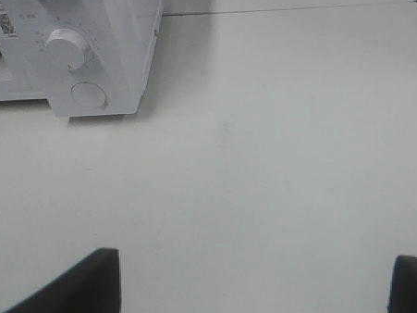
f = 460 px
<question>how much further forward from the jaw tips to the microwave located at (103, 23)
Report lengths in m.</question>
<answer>Approximately 0.362m.</answer>
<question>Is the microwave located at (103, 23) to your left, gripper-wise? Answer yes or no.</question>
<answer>Yes.</answer>
